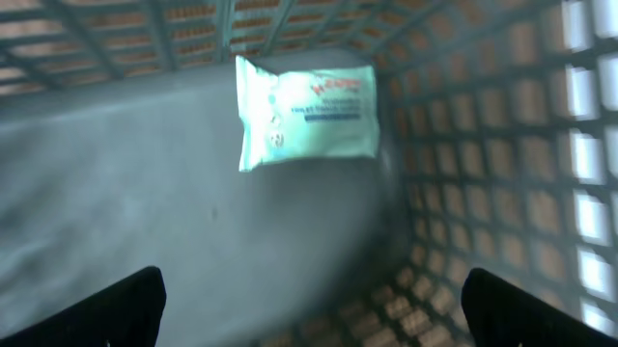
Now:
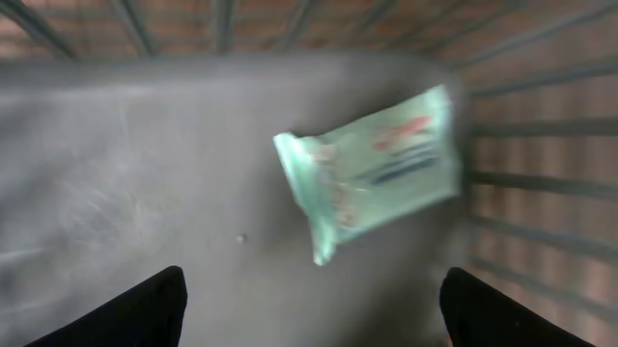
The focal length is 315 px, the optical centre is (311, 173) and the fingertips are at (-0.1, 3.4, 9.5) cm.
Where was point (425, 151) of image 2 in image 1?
[352, 106]
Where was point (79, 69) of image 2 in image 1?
[66, 98]
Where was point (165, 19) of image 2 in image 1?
[125, 53]
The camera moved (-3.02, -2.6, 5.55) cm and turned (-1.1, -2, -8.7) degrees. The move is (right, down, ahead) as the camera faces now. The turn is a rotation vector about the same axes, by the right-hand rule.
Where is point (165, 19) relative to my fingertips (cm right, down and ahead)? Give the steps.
Same point in image 1: (125, 53)
Lens distortion: small
Corrected for the turn = (125, 53) rotated by (1.1, 2, 8.7) degrees = (158, 23)
Parallax in x = 158 - 165 = -7 px, too small to triangulate
Depth by eye ~ 12.8 cm
Right of the camera ~ -6.0 cm
Down from the camera ~ -6.4 cm
From the fingertips = (right, down, depth) - fingertips = (-6.0, -6.4, 12.8) - (-0.1, 3.4, 9.5) = (-5.9, -9.8, 3.3) cm
Would the fingertips close on that exact spot? no
